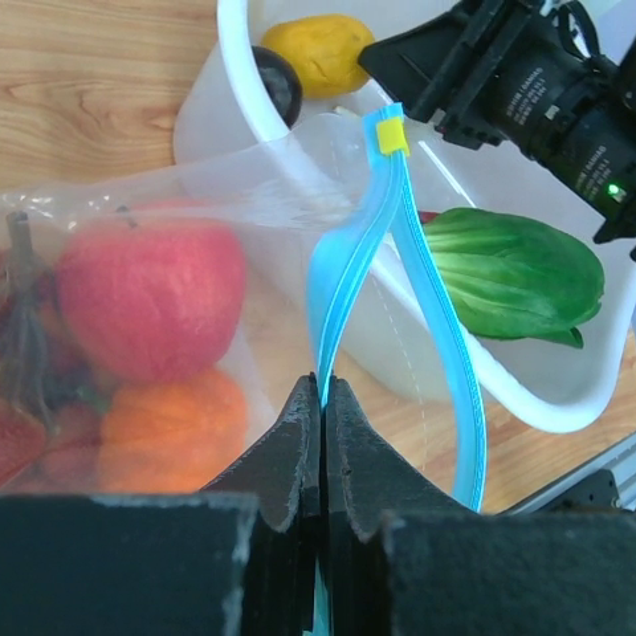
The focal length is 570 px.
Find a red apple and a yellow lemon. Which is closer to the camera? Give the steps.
Red apple: pixel (149, 274), depth ≈ 22.0 cm
Yellow lemon: pixel (321, 43), depth ≈ 39.5 cm
Depths: 22.0 < 39.5
Closer: red apple
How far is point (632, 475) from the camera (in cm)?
64.3
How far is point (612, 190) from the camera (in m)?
0.299
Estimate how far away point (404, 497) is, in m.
0.078
